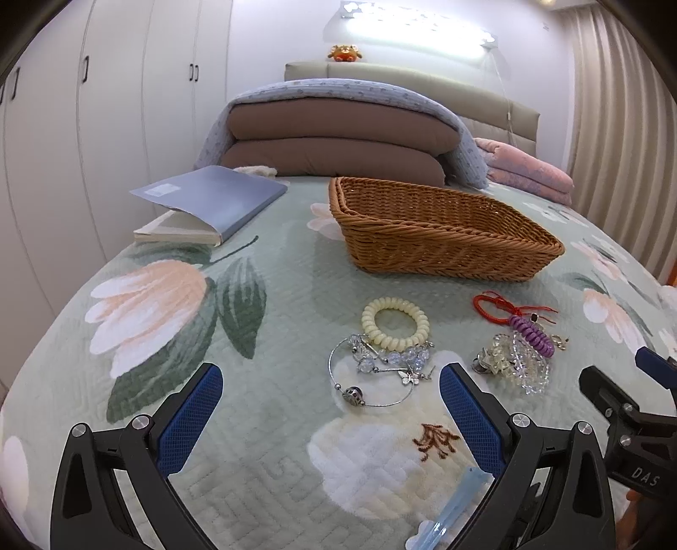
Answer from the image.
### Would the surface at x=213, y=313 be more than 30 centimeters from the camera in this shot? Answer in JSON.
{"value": false}

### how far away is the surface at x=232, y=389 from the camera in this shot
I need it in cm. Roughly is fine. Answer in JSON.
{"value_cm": 15}

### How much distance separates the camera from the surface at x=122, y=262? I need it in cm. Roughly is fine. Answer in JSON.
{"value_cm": 27}

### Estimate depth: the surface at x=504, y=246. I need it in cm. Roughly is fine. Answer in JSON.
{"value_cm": 20}

